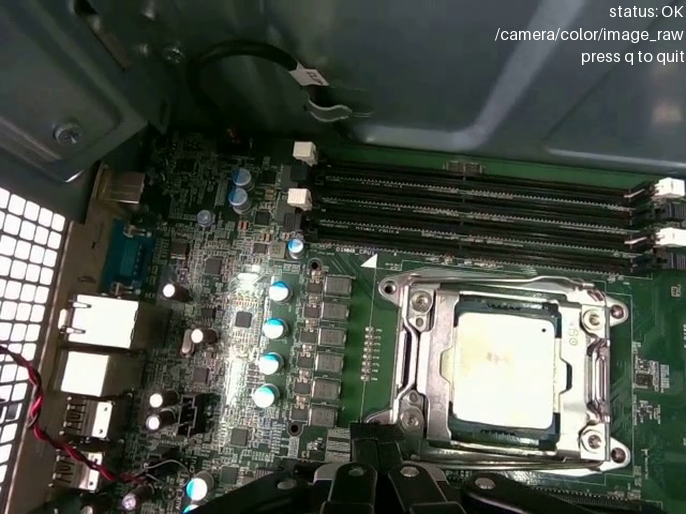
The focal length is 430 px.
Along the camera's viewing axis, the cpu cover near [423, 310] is seventeen centimetres out.
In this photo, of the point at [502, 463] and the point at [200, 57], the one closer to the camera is the point at [200, 57].
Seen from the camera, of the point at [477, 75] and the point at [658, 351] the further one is the point at [658, 351].
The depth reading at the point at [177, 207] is nineteen centimetres.
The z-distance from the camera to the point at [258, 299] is eighteen centimetres.
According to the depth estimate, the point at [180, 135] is nineteen centimetres from the camera.
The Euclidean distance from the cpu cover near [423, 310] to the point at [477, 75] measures nine centimetres.
